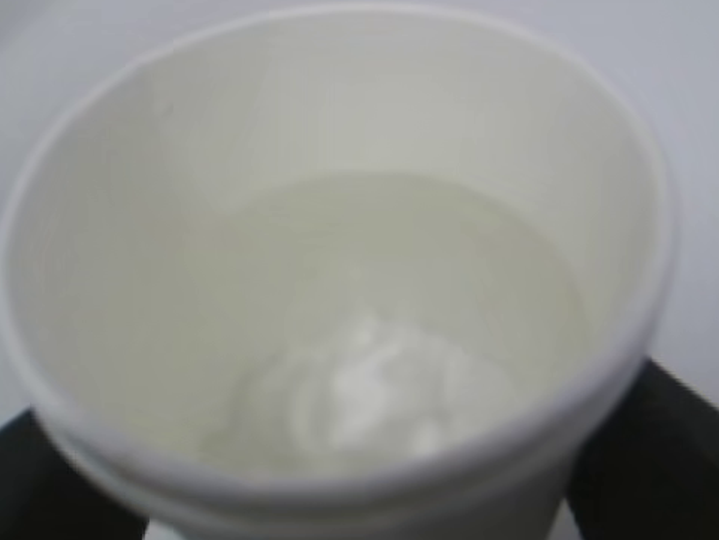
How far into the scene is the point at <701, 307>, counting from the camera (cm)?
17.4 centimetres
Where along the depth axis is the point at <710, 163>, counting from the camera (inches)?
8.1 inches
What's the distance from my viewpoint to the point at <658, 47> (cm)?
24.9 centimetres
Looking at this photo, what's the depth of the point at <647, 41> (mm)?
253 millimetres
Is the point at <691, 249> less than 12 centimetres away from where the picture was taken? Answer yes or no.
no
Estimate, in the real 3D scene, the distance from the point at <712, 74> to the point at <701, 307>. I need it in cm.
10.0 centimetres
